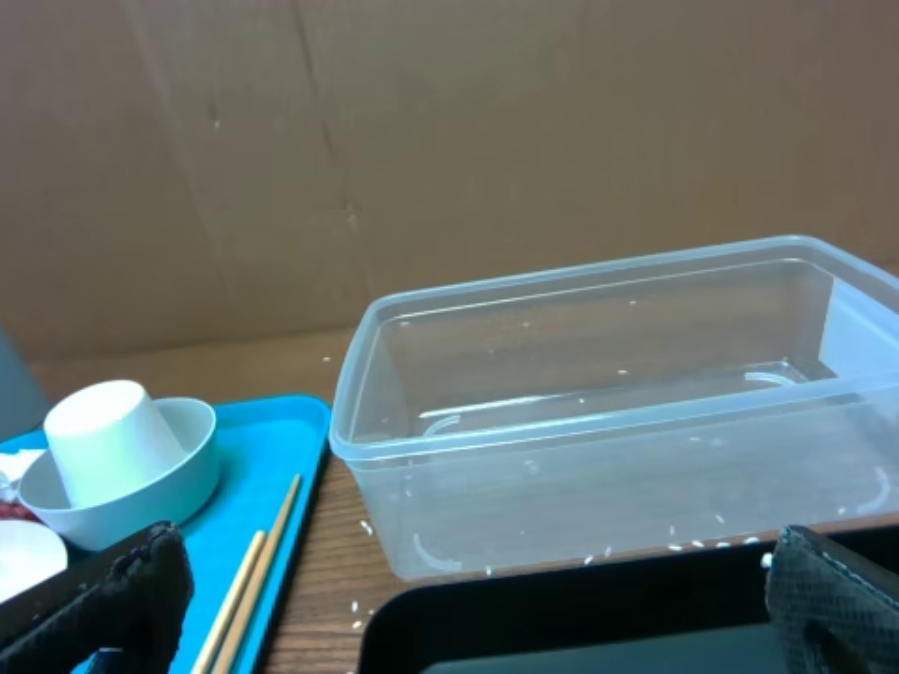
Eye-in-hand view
(1) How far in the gripper's pointing direction does the small bowl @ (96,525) lie beyond the fingertips? Report lengths in inches. Roughly is fine.
Solution: 8 inches
(2) how far left or right do the fingers have to go to be in line with the small bowl
Report lengths in inches. Roughly is fine.
Solution: Left 9 inches
(3) For alignment with the white cup, what lateral step should the arm take? Report lengths in inches. Roughly is fine.
Solution: Left 9 inches
(4) How far is the white cup beyond where the jaws currently end, along the gripper axis? Report lengths in inches. Roughly is fine.
Solution: 9 inches
